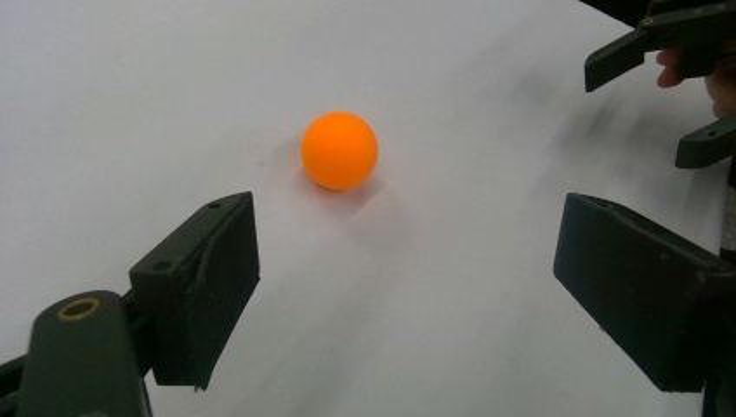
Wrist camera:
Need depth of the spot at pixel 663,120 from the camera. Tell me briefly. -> I'd say 12.2 inches.
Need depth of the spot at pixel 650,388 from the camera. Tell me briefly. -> I'd say 7.1 inches.
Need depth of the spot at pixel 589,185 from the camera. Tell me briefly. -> I'd say 10.0 inches.
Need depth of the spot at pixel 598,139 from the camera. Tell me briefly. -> I'd say 11.1 inches.
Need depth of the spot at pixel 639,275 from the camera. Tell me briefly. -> I'd say 3.0 inches.
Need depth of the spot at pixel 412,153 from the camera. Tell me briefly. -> I'd say 9.3 inches.
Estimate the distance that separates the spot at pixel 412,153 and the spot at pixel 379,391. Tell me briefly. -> The distance is about 5.4 inches.
